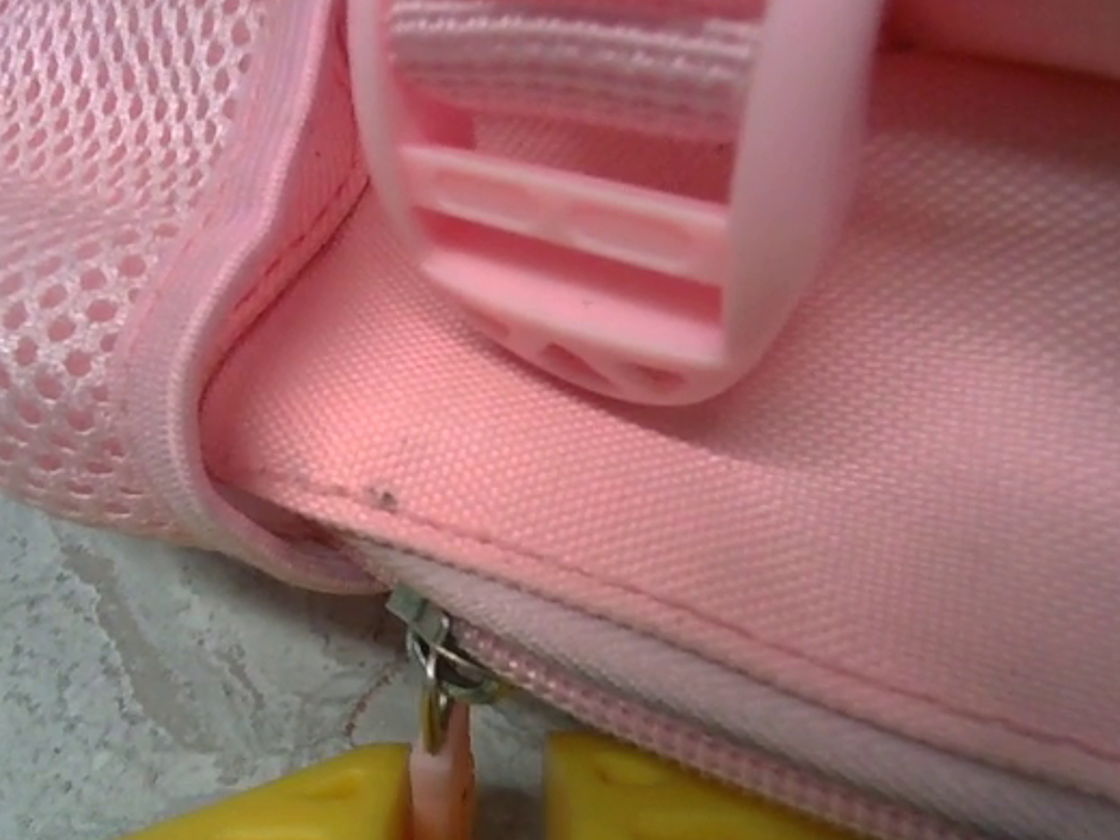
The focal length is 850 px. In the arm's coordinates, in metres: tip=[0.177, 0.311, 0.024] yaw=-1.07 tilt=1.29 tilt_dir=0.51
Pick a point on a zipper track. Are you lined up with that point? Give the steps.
Zipper track: at (654, 730)
Going straight down, the gripper lands at: (478, 780)
Gap right in the picture: about 0.015 m
Gap up in the picture: about -0.012 m, ignoring height (the point only appears above the landing spot because of the viewpoint)
Picture right, in the arm's axes = (cos(yaw), sin(yaw)) = (cos(-1.07), sin(-1.07)) = (0.480, -0.877)
Picture up, in the arm's axes = (-sin(yaw), cos(yaw)) = (0.877, 0.480)
Move = gap right * picture right + gap up * picture up = 0.015 * (0.480, -0.877) + (-0.012) * (0.877, 0.480) = (-0.003, -0.019) m
Target = tip + move = (0.177, 0.311) + (-0.003, -0.019) = (0.174, 0.292) m
Length of the move = sqrt((-0.003)^2 + (-0.019)^2) = 0.019 m
Lined up (within 0.02 m)? 0.019 < 0.02, so yes
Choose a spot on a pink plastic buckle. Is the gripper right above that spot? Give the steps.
Pink plastic buckle: at (646, 296)
Going straight down, the gripper lands at: (478, 780)
Gap right in the picture: about 0.015 m
Gap up in the picture: about 0.004 m
Picture right, in the arm's axes = (cos(yaw), sin(yaw)) = (cos(-1.07), sin(-1.07)) = (0.480, -0.877)
Picture up, in the arm's axes = (-sin(yaw), cos(yaw)) = (0.877, 0.480)
Move = gap right * picture right + gap up * picture up = 0.015 * (0.480, -0.877) + 0.004 * (0.877, 0.480) = (0.011, -0.011) m
Target = tip + move = (0.177, 0.311) + (0.011, -0.011) = (0.188, 0.300) m
Length of the move = sqrt(0.011^2 + (-0.011)^2) = 0.016 m
Lined up (within 0.02 m)? 0.016 < 0.02, so yes
